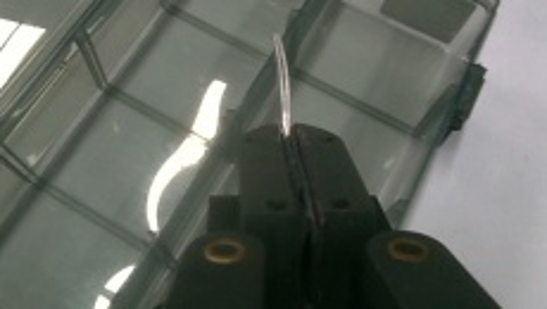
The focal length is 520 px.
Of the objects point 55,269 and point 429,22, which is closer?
point 55,269

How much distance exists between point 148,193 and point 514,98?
0.166 m

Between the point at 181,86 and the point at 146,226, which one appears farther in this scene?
the point at 181,86

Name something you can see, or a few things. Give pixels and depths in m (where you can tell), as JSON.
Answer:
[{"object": "open organizer box", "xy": [124, 124], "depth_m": 0.210}, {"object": "thin clear divider", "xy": [284, 96]}]

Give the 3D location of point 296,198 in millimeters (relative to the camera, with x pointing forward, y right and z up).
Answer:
(86, 4, -7)

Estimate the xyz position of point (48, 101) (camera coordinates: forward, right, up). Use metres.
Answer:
(0.191, -0.086, 0.020)

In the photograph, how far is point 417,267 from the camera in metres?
0.069

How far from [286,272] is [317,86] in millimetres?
156

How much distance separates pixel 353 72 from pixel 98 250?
0.429 ft

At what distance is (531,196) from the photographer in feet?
0.732

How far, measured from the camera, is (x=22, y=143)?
0.186 metres

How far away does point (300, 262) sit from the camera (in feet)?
0.267

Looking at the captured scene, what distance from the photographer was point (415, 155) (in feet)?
0.732

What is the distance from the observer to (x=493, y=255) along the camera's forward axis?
0.697ft

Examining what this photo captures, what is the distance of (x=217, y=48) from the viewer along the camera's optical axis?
0.747 ft

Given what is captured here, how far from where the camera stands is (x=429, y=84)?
234mm

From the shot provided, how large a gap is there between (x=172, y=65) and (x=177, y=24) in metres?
0.021

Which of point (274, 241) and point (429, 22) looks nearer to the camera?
point (274, 241)
